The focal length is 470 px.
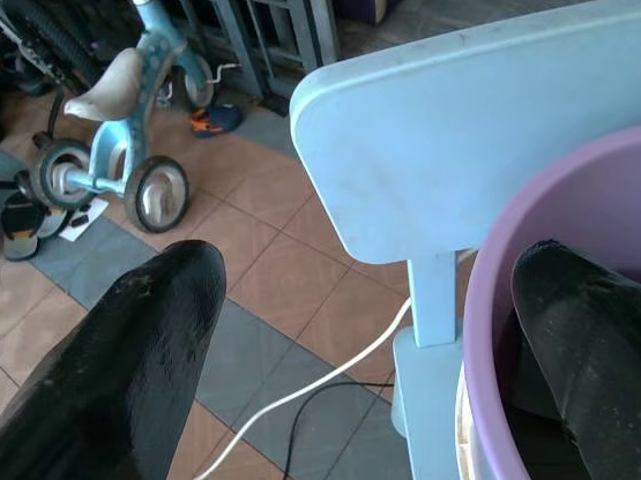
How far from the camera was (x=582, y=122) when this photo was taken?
1.080ft

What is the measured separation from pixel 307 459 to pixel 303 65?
0.947m

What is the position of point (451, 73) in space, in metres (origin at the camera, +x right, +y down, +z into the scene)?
(0.085, -0.109, 0.301)

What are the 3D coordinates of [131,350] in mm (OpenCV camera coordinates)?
(-25, 15, 64)

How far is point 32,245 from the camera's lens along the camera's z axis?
1.174 m

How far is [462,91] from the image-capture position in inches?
12.18

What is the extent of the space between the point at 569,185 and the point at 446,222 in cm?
10.9

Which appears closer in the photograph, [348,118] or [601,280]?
[601,280]

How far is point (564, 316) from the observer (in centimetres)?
7.9

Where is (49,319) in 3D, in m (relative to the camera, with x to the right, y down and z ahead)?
(-0.612, 0.179, 1.076)

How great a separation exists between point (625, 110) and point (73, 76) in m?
1.355

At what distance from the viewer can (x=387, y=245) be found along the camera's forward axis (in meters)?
0.411

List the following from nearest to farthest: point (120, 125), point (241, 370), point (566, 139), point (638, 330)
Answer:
1. point (638, 330)
2. point (566, 139)
3. point (241, 370)
4. point (120, 125)

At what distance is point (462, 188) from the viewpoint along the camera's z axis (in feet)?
1.211

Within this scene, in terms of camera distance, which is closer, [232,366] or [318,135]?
[318,135]

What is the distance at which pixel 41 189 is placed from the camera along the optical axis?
1.136 m

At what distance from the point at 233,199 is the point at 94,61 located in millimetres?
523

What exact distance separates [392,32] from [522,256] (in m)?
1.404

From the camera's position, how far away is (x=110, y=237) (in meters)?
1.167

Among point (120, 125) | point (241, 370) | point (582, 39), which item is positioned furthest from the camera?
point (120, 125)

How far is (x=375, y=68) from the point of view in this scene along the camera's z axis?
30.6 cm

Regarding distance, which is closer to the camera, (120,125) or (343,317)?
(343,317)

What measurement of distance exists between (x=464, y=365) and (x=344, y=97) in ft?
0.614
